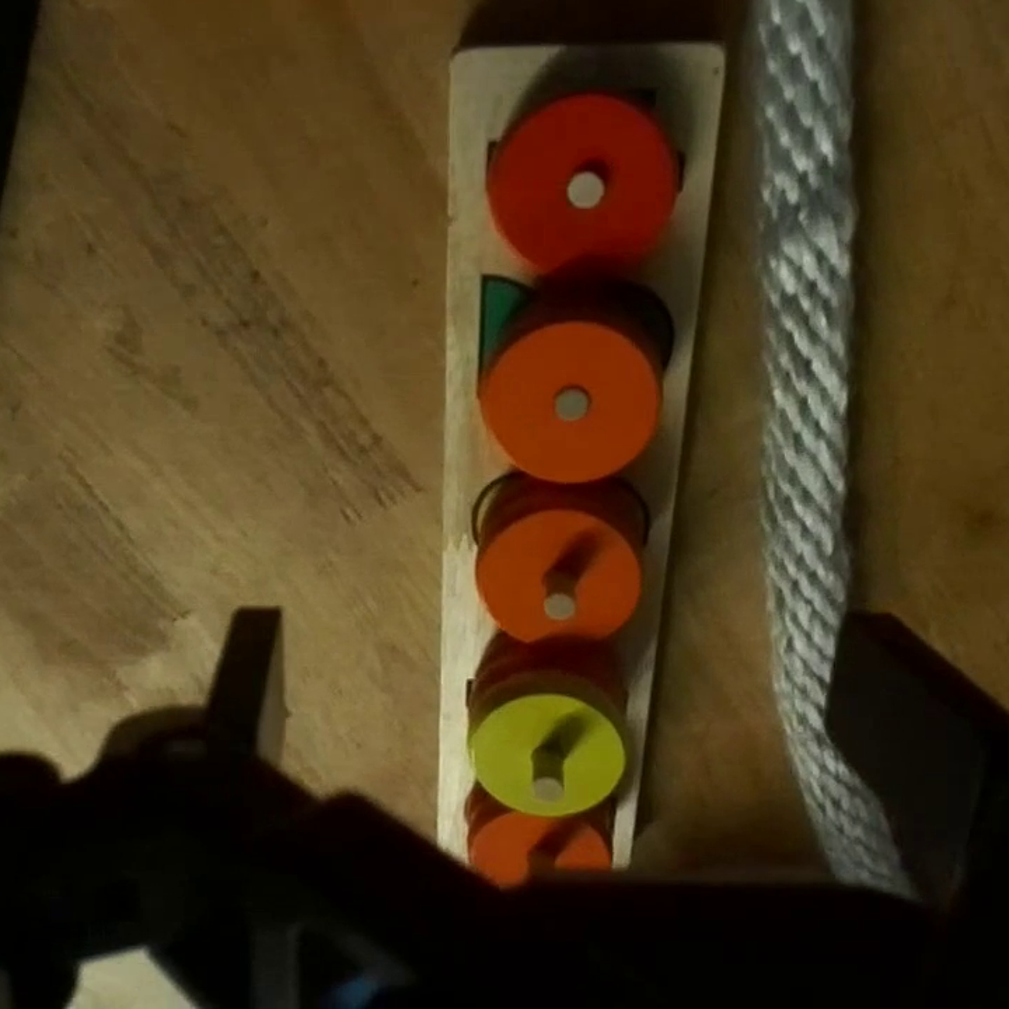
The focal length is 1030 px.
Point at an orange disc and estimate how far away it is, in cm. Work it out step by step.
Position in the image: (585, 177)
Endpoints: (487, 188), (679, 178)
Size in the image = sqrt((679 - 487)^2 + (188 - 178)^2) = 192 px
Real size ≈ 3.6 cm
Distance = focal length * real size / size in the image = 1030 * 3.6 / 192 = 19.3 cm
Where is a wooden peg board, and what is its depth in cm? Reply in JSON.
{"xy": [505, 79], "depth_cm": 20.2}
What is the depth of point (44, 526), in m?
0.274
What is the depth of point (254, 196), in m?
0.230
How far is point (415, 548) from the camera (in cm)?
26.3
